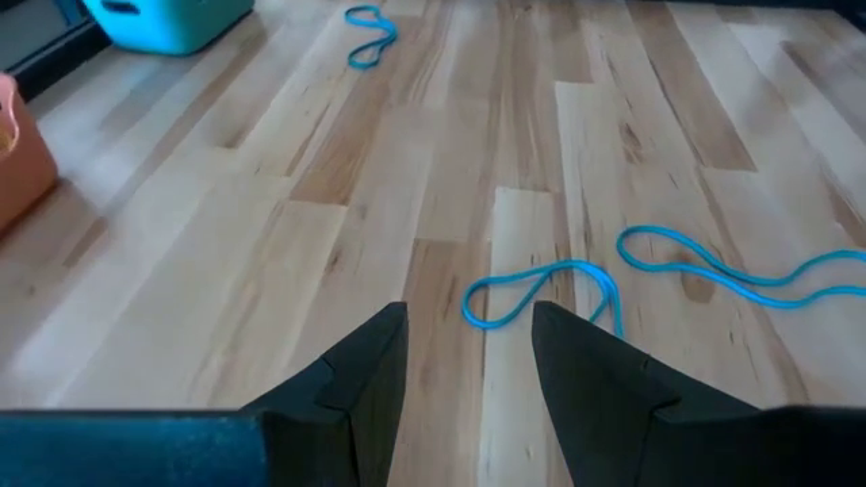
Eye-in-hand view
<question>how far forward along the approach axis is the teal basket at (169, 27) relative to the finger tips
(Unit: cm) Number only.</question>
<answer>30.6</answer>
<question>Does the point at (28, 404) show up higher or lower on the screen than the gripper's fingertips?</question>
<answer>lower</answer>
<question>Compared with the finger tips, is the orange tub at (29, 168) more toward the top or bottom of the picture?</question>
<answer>top</answer>
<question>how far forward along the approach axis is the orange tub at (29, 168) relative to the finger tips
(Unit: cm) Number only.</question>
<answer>15.1</answer>
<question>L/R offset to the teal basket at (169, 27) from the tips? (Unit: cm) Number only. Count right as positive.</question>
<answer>-23.4</answer>
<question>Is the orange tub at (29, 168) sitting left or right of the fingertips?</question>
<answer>left</answer>
